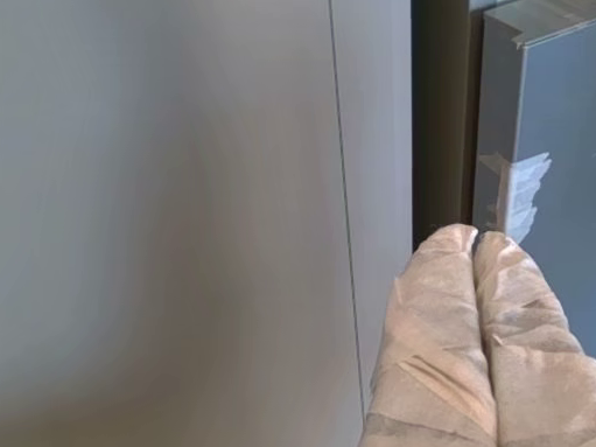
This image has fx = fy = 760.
how much farther the point at (360, 307) is than the point at (544, 54):
19 centimeters
distance between the point at (342, 160) and the point at (165, 389):
24 centimeters
the point at (342, 160) camera depth:
62 centimeters
additional distance the point at (304, 420) beyond the point at (137, 375):
15 centimeters
